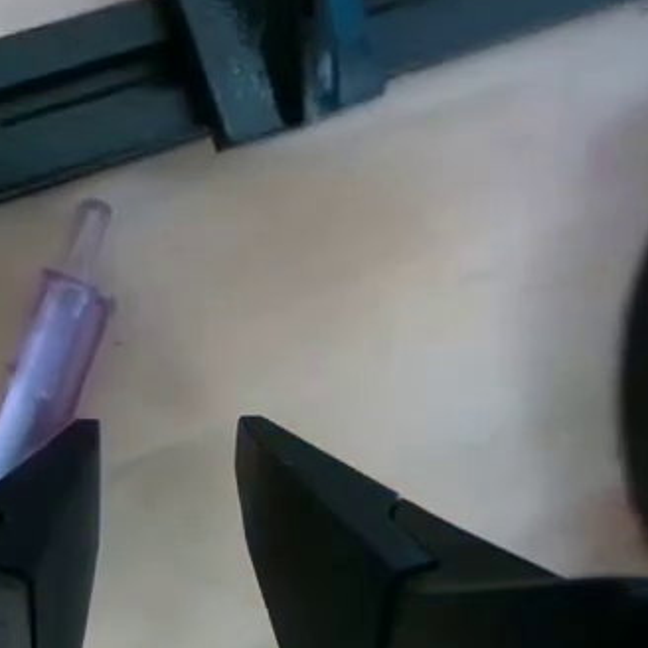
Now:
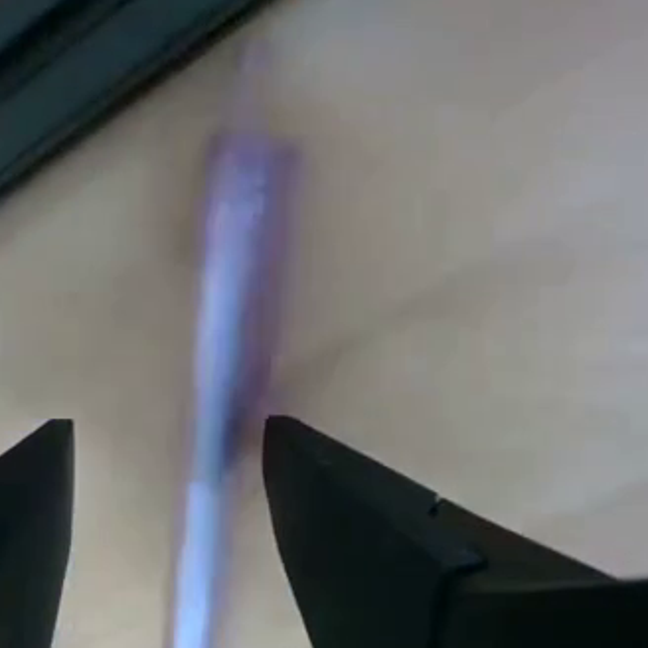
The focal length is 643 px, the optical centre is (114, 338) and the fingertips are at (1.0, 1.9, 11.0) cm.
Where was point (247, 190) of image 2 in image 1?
[64, 326]
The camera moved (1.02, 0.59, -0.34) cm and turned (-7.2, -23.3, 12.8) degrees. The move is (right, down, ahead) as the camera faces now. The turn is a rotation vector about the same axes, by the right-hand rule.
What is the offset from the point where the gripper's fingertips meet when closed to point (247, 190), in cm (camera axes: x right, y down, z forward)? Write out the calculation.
In image 1: (64, 326)
Lens distortion: small
Without the rotation = (64, 326) rotated by (7.2, 23.3, -12.8) degrees = (321, 223)
Parallax in x = 321 - 247 = 74 px
Pixels from centre = 321 - 114 = 207 px
Depth = (focal length · move right - pixels from centre · move ahead) / parallax = (643 · 1.02 - 207 · (-0.34)) / 74 = (655.86 - (-70.38)) / 74 = 726.24 / 74 = 9.8 cm
Right of the camera = (x - centre x) · depth / focal length = (247 - 114) · 9.8 / 643 = 2.0 cm
Down from the camera = (y - centre y) · depth / focal length = (190 - 338) · 9.8 / 643 = -2.3 cm
Offset = (right, down, depth) - fingertips = (2.0, -2.3, 9.8) - (1.0, 1.9, 11.0) = (1.0, -4.2, -1.2) cm
Between the fingers? no
